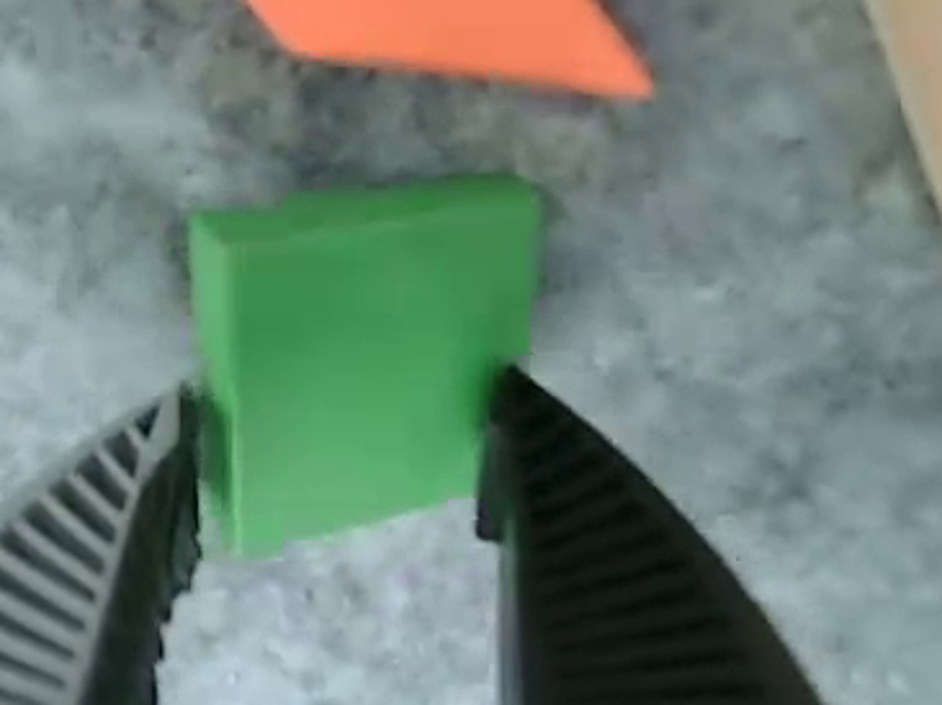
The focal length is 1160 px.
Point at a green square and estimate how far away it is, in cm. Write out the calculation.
Pixel: (361, 312)
Opposite edges: (363, 192), (386, 515)
Apparent size = sqrt((386 - 363)^2 + (515 - 192)^2) = 324 px
True size ≈ 3.5 cm
Depth = focal length * true size / apparent size = 1160 * 3.5 / 324 = 12.5 cm
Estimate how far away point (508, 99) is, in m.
0.119
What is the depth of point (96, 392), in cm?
13.4
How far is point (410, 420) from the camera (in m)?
0.122
